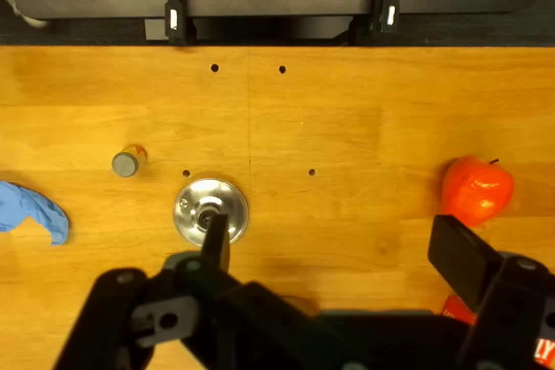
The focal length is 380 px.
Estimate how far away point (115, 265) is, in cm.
50.1
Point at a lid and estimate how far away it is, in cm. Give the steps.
Location: (197, 198)
Endpoints: (173, 215), (248, 207)
Span in pixels = sqrt((248 - 173)**2 + (215 - 207)**2) = 75 px
True span ~ 9.5 cm
Distance from the camera = focal length * true span / span in pixels = 380 * 9.5 / 75 = 48.1 cm
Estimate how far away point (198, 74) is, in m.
0.444
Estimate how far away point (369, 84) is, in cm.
45.6
